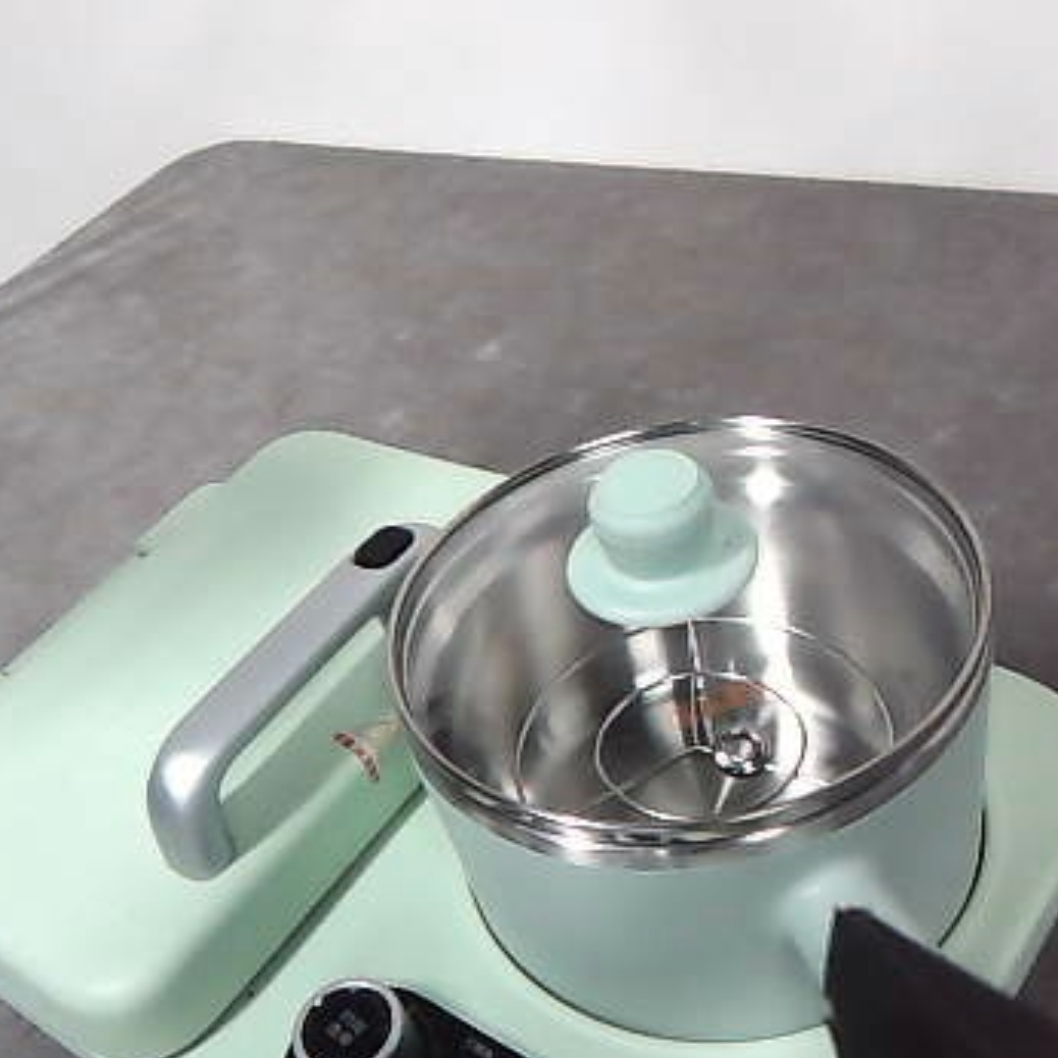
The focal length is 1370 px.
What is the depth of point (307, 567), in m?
0.510
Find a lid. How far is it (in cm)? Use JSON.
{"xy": [677, 692], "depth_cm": 38.9}
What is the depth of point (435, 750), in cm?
34.8
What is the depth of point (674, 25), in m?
0.783
